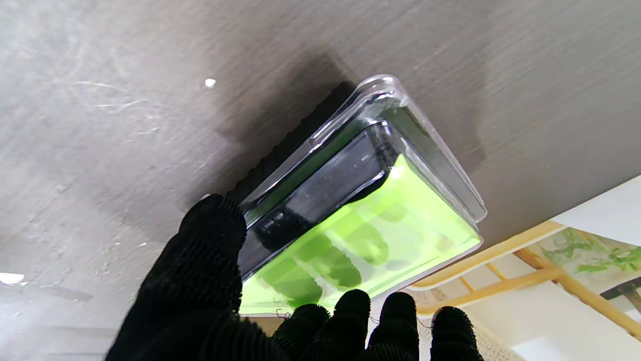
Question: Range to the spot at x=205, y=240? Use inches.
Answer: Its depth is about 3.0 in.

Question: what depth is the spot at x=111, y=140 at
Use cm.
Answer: Roughly 11.3 cm.

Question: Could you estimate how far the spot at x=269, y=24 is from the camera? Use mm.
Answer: 96 mm, roughly.

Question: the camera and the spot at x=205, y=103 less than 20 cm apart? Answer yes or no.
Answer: yes

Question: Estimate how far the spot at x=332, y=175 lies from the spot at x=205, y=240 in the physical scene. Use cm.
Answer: Looks like 4.9 cm.

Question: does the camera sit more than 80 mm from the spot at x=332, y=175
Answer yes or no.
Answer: yes

